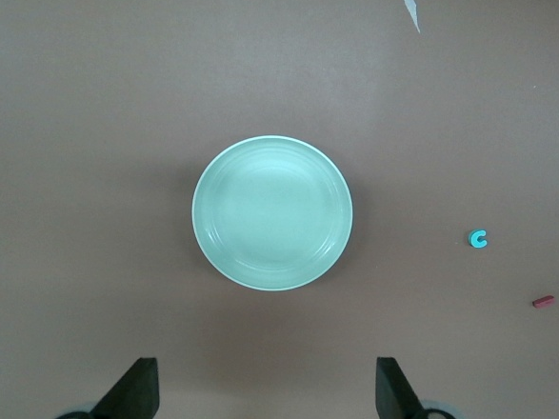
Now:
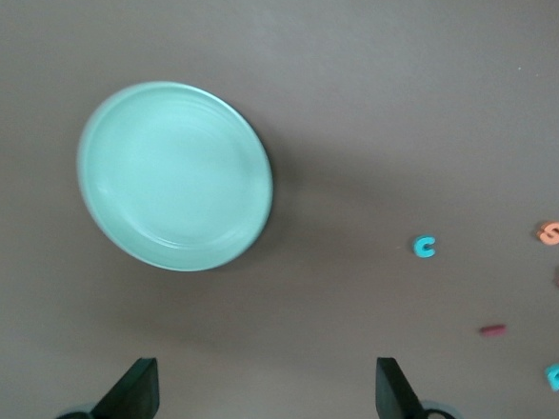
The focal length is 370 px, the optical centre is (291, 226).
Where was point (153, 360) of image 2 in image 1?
on the gripper
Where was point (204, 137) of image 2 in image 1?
[290, 175]
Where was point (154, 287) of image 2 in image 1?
[253, 309]
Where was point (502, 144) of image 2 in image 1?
[529, 146]
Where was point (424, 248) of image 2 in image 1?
[478, 239]
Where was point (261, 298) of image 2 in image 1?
[346, 304]
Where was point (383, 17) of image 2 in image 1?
[425, 62]
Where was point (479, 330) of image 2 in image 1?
[532, 304]
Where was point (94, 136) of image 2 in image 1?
[202, 187]
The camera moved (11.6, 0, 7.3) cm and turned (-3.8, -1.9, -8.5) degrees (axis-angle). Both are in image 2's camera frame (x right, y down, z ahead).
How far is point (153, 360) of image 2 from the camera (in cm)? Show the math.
In image 1: it moves with the camera, so can't triangulate
Estimated depth ~ 15.4 cm
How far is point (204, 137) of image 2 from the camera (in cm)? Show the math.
In image 1: (290, 175)
Lens distortion: small
With the camera's turn undone = (290, 175) rotated by (3.8, 1.9, 8.5) degrees = (312, 151)
Parallax in x = 312 - 204 = 108 px
Pixels from centre = 312 - 291 = 21 px
Depth = (focal length * move right - pixels from centre * move ahead) / parallax = (370 * 11.6 - 21 * 7.3) / 108 = (4292 - 153.3) / 108 = 4138.7 / 108 = 38.3 cm
